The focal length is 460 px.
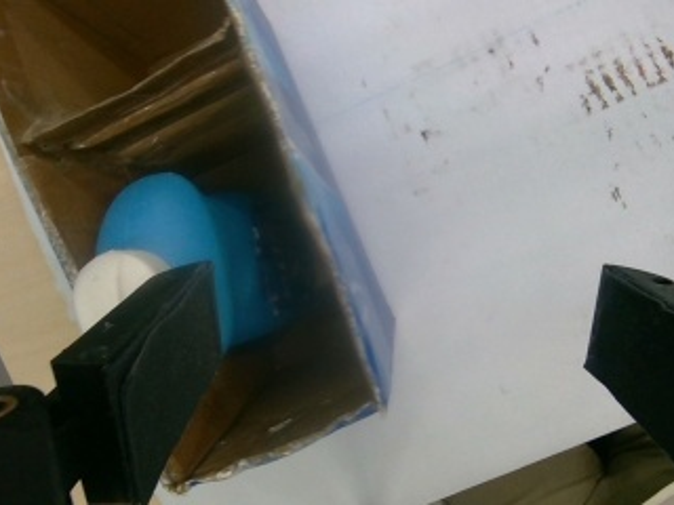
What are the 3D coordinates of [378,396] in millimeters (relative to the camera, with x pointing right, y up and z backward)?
(15, -54, -170)

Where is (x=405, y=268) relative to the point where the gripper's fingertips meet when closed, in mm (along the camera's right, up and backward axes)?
(36, -4, -223)

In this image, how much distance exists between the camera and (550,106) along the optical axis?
1.052 feet

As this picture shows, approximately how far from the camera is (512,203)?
32.6 centimetres

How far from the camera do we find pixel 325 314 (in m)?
0.337

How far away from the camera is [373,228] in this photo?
0.336m

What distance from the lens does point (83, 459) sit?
6.4 centimetres

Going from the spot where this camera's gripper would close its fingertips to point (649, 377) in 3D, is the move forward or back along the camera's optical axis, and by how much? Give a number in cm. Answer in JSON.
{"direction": "back", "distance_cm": 3.7}

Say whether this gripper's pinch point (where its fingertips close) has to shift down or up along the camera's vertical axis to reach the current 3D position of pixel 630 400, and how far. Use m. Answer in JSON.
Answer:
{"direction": "down", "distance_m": 0.020}

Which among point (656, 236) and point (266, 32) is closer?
point (266, 32)

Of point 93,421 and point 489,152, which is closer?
point 93,421

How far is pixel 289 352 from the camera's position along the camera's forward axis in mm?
338

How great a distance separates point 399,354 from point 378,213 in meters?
0.106

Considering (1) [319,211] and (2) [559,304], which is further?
(2) [559,304]

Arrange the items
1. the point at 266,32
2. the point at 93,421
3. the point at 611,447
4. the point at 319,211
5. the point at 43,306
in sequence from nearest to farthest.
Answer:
1. the point at 93,421
2. the point at 319,211
3. the point at 266,32
4. the point at 43,306
5. the point at 611,447

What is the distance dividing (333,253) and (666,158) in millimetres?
285

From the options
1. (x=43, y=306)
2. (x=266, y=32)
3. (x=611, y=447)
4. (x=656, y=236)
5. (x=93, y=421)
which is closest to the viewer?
(x=93, y=421)

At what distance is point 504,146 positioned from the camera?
32.5 centimetres

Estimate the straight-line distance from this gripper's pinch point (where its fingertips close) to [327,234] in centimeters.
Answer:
6.7

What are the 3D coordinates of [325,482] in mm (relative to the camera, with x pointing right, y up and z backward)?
(-9, -176, -348)

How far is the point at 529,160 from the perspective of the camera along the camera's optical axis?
32.4 cm

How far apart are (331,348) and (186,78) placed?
0.205 m

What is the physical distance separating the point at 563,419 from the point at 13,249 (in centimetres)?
45.2

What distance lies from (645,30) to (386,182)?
0.697 ft

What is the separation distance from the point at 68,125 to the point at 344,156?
18.7 cm

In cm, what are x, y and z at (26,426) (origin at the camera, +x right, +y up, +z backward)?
(-3.7, -2.1, -5.6)

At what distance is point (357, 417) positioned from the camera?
0.173m
